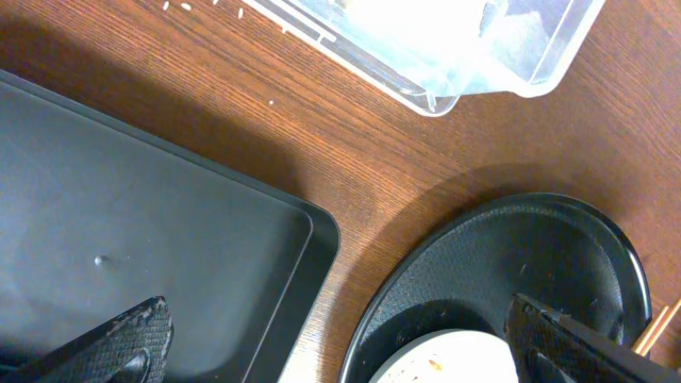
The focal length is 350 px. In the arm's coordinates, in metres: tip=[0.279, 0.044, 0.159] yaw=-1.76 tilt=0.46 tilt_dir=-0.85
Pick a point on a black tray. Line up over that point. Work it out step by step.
Black tray: at (535, 245)
Going straight down, the gripper lands at: (273, 214)
Offset right in the picture ≈ 0.251 m
Offset up in the picture ≈ -0.040 m
Picture right, in the arm's axes = (cos(yaw), sin(yaw)) = (cos(-1.76), sin(-1.76)) = (-0.188, -0.982)
Picture up, in the arm's axes = (-sin(yaw), cos(yaw)) = (0.982, -0.188)
Move = offset right × picture right + offset up × picture up = 0.251 × (-0.188, -0.982) + (-0.040) × (0.982, -0.188) = (-0.086, -0.239) m
Goal = tip + move = (0.279, 0.044) + (-0.086, -0.239) = (0.193, -0.195) m
Distance to move = √((-0.086)² + (-0.239)²) = 0.254 m
Already lined up (within 0.02 m)? 0.254 ≥ 0.02, so no
